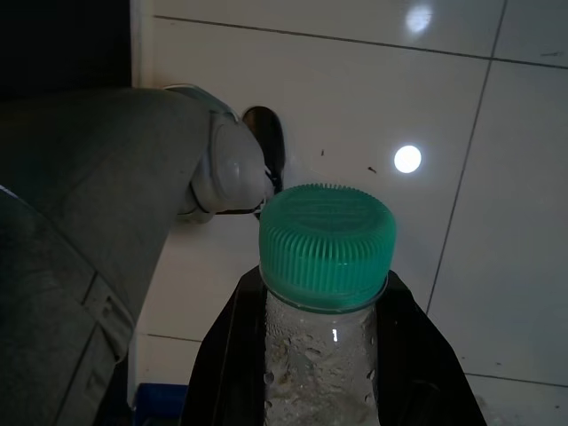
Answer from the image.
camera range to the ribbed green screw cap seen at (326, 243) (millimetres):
66
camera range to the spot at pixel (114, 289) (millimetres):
119
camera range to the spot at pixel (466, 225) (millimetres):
633
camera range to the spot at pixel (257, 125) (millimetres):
601
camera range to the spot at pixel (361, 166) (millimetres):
625
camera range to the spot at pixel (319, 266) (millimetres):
66
